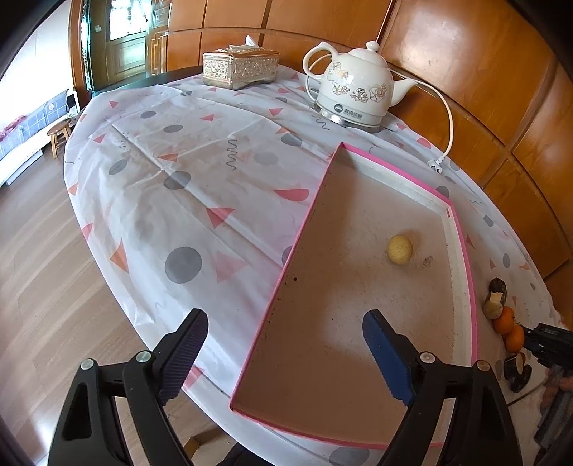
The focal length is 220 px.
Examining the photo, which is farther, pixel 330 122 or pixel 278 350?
pixel 330 122

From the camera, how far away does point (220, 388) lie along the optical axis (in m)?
0.129

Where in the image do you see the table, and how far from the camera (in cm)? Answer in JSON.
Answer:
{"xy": [186, 169], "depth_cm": 21.5}

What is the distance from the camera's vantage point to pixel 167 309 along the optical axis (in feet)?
0.481

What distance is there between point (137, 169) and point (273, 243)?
0.608 ft

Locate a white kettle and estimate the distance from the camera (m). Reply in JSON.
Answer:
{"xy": [352, 96], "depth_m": 0.317}

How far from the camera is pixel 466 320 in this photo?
0.153m

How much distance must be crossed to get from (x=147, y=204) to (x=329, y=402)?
226 mm

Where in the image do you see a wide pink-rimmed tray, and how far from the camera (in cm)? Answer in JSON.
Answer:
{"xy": [462, 247], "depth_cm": 20.0}

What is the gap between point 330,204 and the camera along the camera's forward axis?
0.721ft

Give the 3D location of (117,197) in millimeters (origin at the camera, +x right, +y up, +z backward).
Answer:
(-179, 56, -180)

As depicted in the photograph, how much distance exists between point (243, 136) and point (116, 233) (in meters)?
0.205

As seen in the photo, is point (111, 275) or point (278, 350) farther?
point (111, 275)

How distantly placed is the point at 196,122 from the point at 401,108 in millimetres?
454

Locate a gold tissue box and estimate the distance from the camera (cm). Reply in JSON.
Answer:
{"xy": [240, 68], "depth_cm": 36.1}

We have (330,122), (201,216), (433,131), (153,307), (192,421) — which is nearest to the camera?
(192,421)

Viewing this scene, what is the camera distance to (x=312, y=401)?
0.388 feet

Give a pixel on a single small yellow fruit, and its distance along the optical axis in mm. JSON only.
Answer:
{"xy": [399, 250], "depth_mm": 182}

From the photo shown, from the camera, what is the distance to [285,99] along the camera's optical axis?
391 millimetres

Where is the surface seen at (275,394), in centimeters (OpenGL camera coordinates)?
(-0.6, -9.1, -11.7)

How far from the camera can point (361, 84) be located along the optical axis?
11.61 inches

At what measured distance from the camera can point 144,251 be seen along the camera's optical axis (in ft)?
0.522
